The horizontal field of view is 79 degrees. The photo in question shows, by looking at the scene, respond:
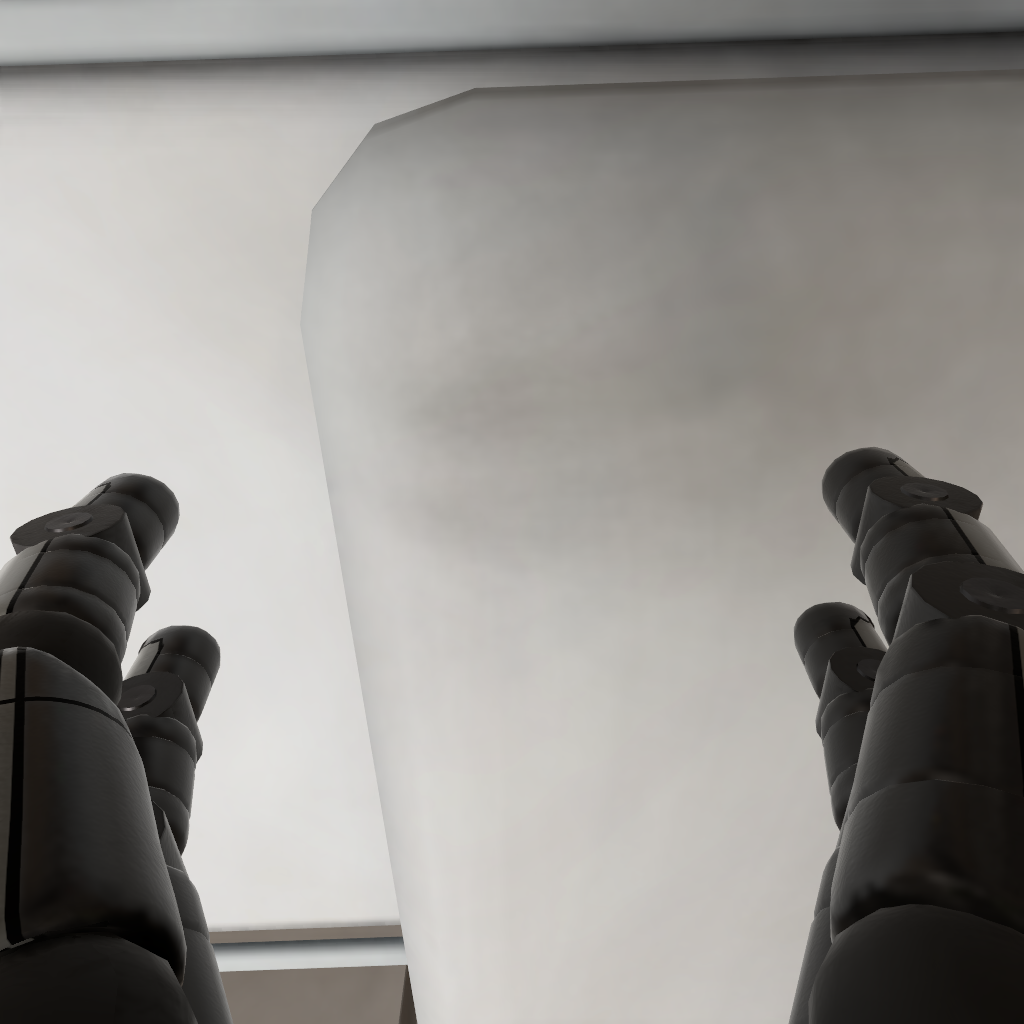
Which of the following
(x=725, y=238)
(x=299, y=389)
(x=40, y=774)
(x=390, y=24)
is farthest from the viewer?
(x=299, y=389)

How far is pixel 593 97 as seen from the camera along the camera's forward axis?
0.676 feet

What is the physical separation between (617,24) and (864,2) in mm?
130

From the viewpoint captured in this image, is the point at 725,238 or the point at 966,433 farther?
the point at 966,433

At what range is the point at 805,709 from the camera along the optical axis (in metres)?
0.265

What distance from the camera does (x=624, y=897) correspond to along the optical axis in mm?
315

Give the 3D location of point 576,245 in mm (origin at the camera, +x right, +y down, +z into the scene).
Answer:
(20, -83, 194)

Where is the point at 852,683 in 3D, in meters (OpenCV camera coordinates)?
(0.063, 0.032, 0.115)

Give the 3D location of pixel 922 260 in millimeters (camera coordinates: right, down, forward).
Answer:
(130, -79, 196)

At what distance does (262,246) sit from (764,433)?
33.0 centimetres

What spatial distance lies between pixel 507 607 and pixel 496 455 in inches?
2.47

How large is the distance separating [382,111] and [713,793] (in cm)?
40.6

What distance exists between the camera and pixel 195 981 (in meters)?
0.074

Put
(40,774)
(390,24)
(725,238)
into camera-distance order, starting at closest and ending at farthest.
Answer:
(40,774) < (725,238) < (390,24)

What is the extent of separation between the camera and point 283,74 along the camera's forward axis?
1.170ft

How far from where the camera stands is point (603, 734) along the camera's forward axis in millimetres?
269

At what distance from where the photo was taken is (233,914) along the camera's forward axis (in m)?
0.656

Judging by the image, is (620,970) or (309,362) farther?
(620,970)

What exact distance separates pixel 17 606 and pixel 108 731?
0.029m

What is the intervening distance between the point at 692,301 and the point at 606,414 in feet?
0.145

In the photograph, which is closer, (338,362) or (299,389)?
(338,362)

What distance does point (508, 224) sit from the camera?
19.3cm

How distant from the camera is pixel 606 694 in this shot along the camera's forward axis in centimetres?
26.0
